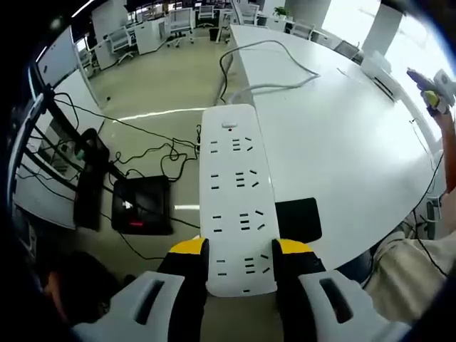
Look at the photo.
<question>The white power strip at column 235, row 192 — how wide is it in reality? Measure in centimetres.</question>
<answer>Approximately 7 cm</answer>
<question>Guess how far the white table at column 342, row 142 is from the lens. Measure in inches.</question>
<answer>Approximately 9 in</answer>
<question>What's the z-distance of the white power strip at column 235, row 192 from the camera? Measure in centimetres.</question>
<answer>Approximately 14 cm</answer>
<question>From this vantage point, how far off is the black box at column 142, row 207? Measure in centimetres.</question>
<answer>Approximately 74 cm</answer>
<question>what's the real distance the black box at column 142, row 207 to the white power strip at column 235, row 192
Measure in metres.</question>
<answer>Approximately 0.85 m</answer>
